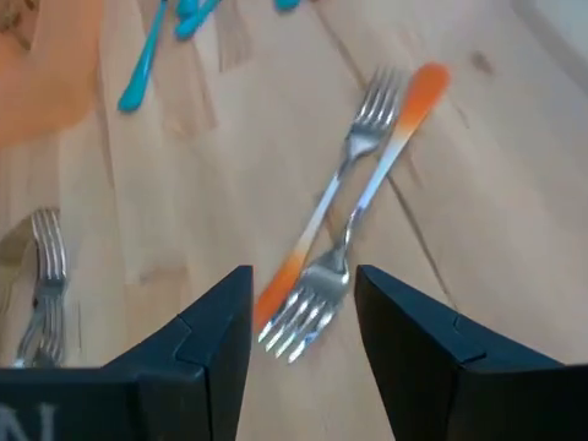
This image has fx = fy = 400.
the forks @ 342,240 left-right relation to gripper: Right
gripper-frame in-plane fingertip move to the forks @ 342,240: Right 2.6 cm, down 3.5 cm
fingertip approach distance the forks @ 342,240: 10.9 cm
